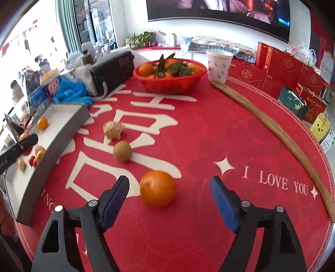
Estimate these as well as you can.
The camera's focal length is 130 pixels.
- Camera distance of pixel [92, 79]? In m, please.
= 0.262
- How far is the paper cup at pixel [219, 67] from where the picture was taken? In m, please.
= 0.260
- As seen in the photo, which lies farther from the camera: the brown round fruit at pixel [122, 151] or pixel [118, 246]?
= brown round fruit at pixel [122, 151]
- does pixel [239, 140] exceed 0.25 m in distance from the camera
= no
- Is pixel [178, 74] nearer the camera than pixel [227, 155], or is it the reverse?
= pixel [227, 155]
